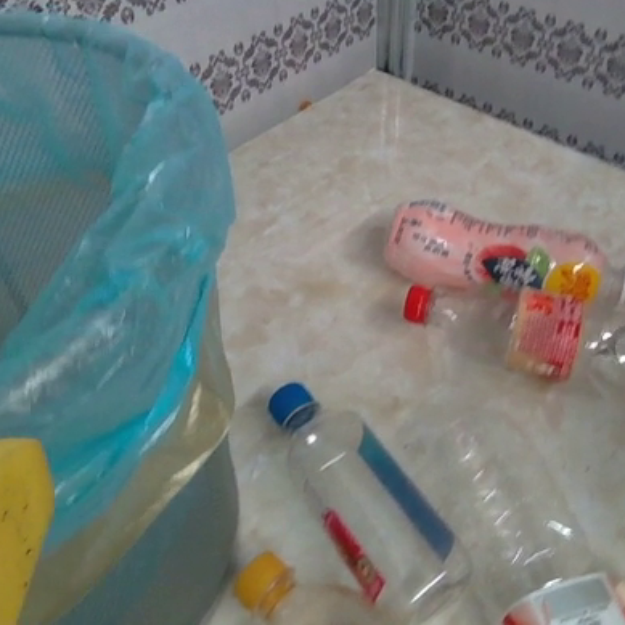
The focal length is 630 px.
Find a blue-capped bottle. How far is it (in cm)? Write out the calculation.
Position in the image: (405, 559)
Edges: (322, 522), (403, 473)
Apparent span = sqrt((403 - 322)^2 + (522 - 473)^2) = 95 px
Real span: about 5.6 cm
Depth = focal length * real span / apparent span = 630 * 5.6 / 95 = 37.1 cm
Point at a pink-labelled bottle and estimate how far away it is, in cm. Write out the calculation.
Position in the image: (441, 246)
Edges: (511, 290), (527, 224)
Apparent span = sqrt((527 - 511)^2 + (290 - 224)^2) = 68 px
Real span: about 5.5 cm
Depth = focal length * real span / apparent span = 630 * 5.5 / 68 = 51.0 cm
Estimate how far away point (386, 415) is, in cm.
45.8
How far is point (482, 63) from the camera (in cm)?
80.1
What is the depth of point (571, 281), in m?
0.482
